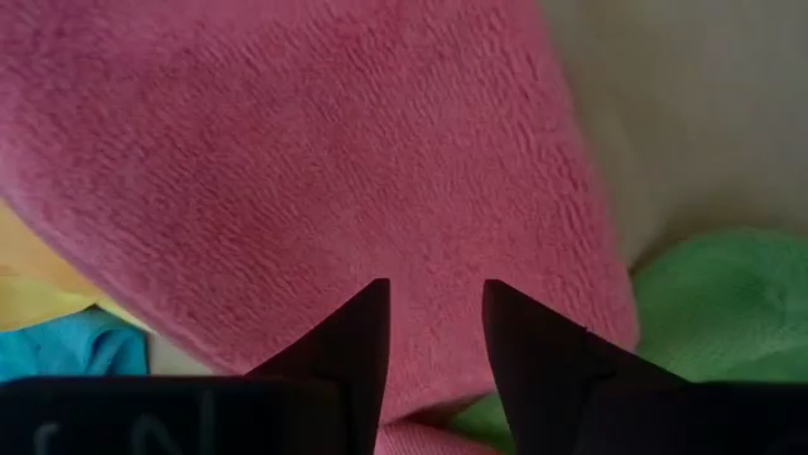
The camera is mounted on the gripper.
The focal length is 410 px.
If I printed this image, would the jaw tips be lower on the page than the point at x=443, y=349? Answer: No
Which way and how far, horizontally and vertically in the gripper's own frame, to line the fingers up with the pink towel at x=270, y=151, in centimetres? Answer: Left by 5.9 centimetres, then up by 3.3 centimetres
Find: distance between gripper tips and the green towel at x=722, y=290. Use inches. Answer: 2.9 inches
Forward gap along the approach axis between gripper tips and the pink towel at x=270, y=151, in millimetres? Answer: 49 millimetres
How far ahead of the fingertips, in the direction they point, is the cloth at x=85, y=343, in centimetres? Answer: 10.1 centimetres
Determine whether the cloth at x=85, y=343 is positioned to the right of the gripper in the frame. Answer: No
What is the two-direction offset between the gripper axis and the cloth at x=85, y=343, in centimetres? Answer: Left by 19.7 centimetres, then down by 8.5 centimetres
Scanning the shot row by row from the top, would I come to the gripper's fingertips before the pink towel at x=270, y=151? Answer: No
